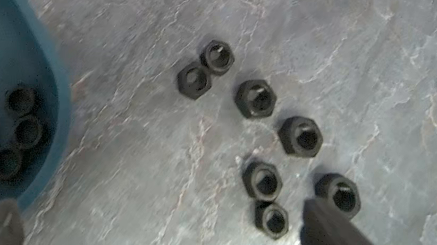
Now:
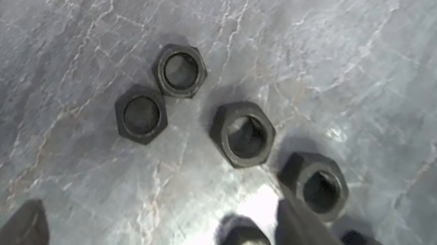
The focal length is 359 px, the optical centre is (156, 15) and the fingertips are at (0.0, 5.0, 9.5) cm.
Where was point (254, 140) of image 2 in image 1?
[264, 101]
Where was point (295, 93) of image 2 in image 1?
[287, 82]
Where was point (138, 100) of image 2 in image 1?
[194, 70]
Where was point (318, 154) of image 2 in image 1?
[304, 117]
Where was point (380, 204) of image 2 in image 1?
[345, 160]
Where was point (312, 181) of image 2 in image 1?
[301, 133]
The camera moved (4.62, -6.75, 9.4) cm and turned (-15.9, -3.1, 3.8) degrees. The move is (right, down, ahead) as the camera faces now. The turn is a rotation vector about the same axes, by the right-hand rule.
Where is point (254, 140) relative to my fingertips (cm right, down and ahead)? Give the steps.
In image 1: (264, 101)
Lens distortion: small
Corrected for the turn = (264, 101) rotated by (15.9, 3.1, -3.8) degrees = (285, -7)
Disparity in y = -7 - 140 = -147 px
Pixels from centre = -7 - 15 = -22 px
Depth = (focal length * move down - pixels from centre * move ahead) / disparity = (359 * (-6.75) - (-22) * 9.4) / (-147) = (-2423.25 - (-206.8)) / (-147) = -2216.45 / (-147) = 15.1 cm
Right of the camera: about 4.1 cm
Down from the camera: about 4.9 cm
Offset = (right, down, depth) - fingertips = (4.1, 4.9, 15.1) - (0.0, 5.0, 9.5) = (4.1, -0.1, 5.6) cm
Would closing now pinch that exact spot? no
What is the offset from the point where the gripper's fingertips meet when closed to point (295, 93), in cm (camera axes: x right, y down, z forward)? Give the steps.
In image 1: (287, 82)
Lens distortion: small
Corrected for the turn = (287, 82) rotated by (15.9, 3.1, -3.8) degrees = (309, -28)
Disparity in y = -28 - 93 = -121 px
Pixels from centre = -28 - 15 = -43 px
Depth = (focal length * move down - pixels from centre * move ahead) / disparity = (359 * (-6.75) - (-43) * 9.4) / (-121) = (-2423.25 - (-404.2)) / (-121) = -2019.05 / (-121) = 16.7 cm
Right of the camera: about 6.4 cm
Down from the camera: about 3.4 cm
Offset = (right, down, depth) - fingertips = (6.4, 3.4, 16.7) - (0.0, 5.0, 9.5) = (6.4, -1.6, 7.2) cm
Would closing now pinch that exact spot? no
